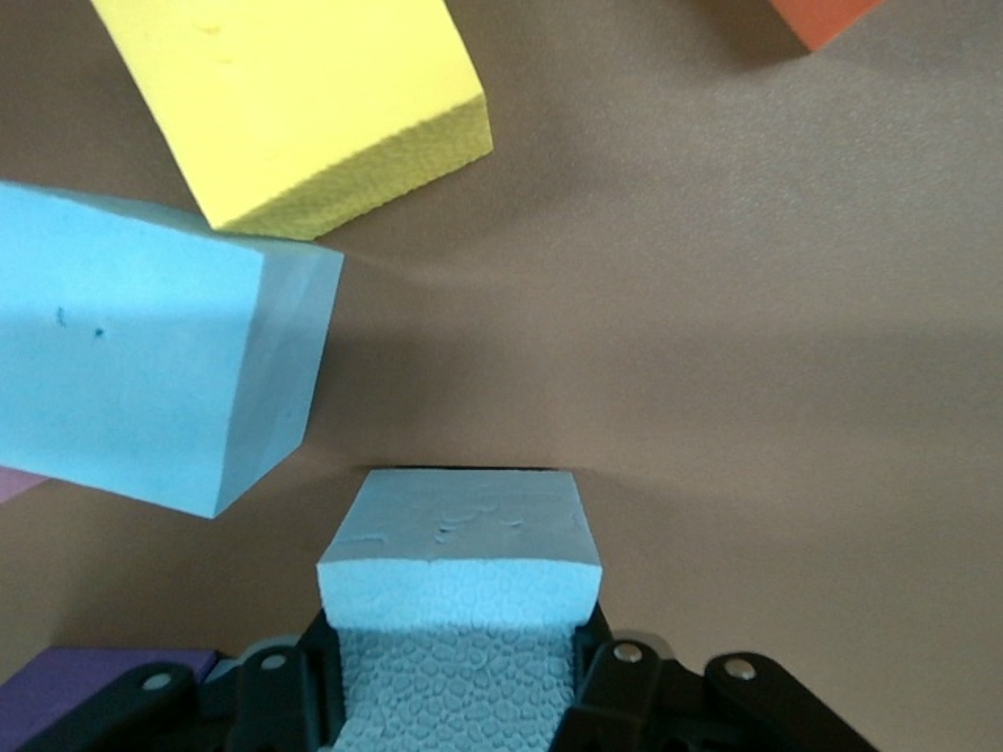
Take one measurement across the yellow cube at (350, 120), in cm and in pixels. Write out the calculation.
True size ≈ 6.6 cm
Edge pixels: (154, 120), (488, 120)
Size in the image = 488 - 154 = 334 px
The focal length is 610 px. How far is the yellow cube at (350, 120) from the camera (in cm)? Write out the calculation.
Depth = focal length × true size / size in the image = 610 × 6.6 / 334 = 12.1 cm
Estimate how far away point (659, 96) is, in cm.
16.7
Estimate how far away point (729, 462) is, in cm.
18.7
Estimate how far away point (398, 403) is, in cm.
18.4
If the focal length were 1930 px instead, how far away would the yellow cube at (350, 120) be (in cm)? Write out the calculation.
Depth = focal length × true size / size in the image = 1930 × 6.6 / 334 = 38.1 cm
